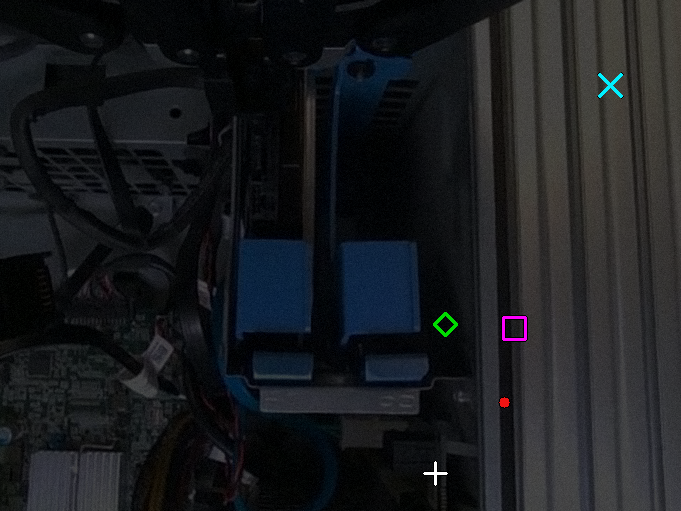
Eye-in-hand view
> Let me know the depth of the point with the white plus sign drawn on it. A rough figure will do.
approx. 165 millimeters
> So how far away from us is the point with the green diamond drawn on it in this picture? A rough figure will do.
approx. 175 millimeters
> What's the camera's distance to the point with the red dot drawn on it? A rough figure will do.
approx. 144 millimeters
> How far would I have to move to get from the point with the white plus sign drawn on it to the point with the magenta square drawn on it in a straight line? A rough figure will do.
approx. 175 millimeters
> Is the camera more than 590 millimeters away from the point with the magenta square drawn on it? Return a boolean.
false
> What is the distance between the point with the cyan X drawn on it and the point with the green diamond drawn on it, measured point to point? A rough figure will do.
approx. 248 millimeters
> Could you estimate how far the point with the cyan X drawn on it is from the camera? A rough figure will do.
approx. 347 millimeters
